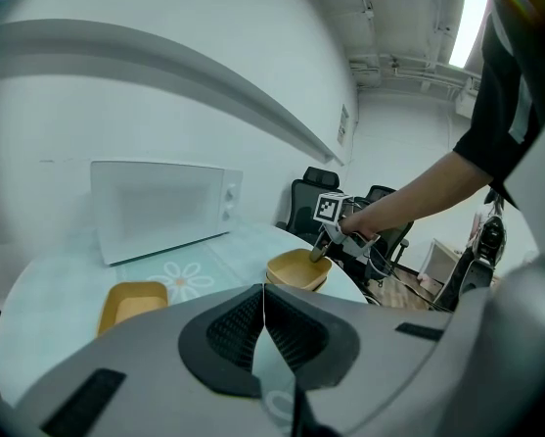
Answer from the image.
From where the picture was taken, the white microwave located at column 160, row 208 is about 12.4 in away.
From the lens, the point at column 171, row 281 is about 11.4 in away.
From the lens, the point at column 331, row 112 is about 58.2 in away.
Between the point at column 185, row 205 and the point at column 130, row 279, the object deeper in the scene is the point at column 185, row 205.
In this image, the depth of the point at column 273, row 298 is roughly 3.8 in.
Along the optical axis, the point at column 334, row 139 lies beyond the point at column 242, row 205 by 27.2 in.
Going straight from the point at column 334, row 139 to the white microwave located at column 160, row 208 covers 83.3 in.
